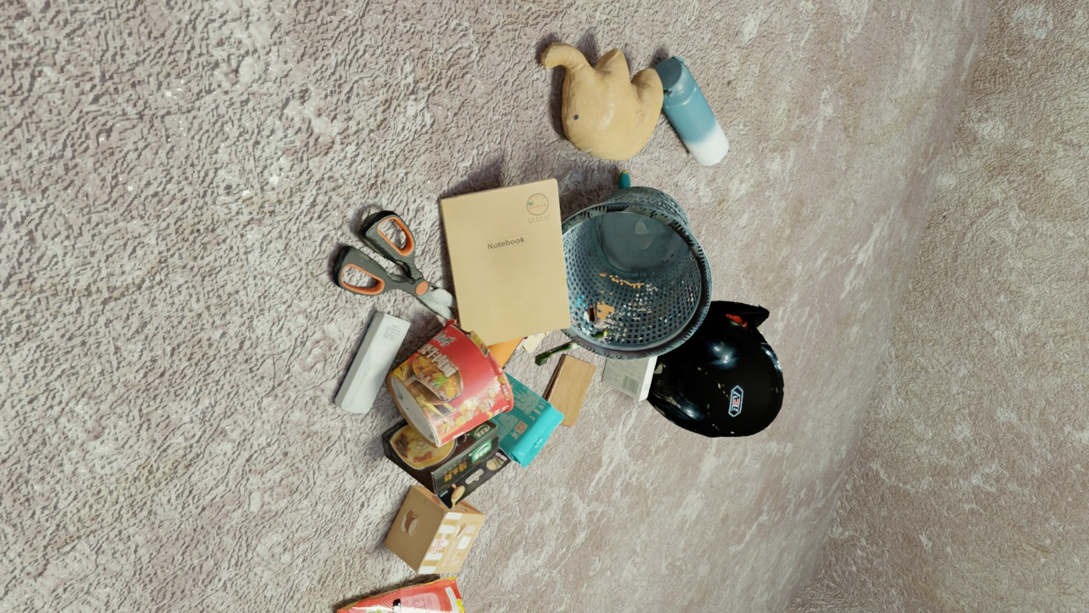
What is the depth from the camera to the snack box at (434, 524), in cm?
109.8
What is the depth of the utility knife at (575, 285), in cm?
119.8
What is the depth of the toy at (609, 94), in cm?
103.5
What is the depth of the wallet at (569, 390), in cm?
128.6
